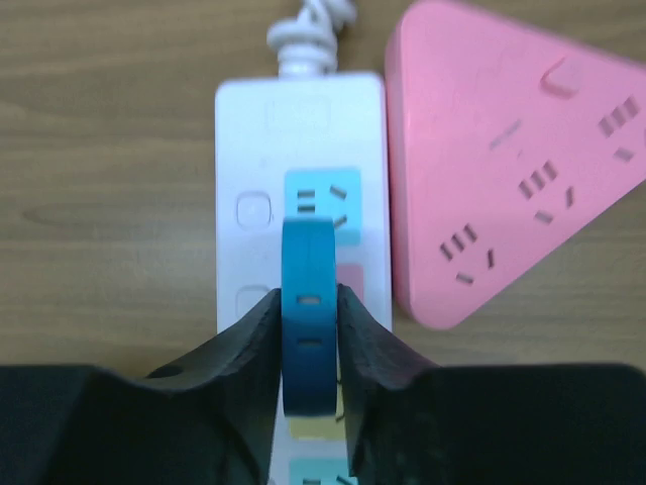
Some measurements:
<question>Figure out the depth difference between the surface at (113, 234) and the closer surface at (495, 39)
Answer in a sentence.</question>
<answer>I'd say 5.4cm.</answer>
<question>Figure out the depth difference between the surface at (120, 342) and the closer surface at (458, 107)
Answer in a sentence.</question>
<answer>I'd say 4.9cm.</answer>
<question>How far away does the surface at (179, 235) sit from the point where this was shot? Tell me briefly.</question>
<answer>Depth: 20.9cm.</answer>
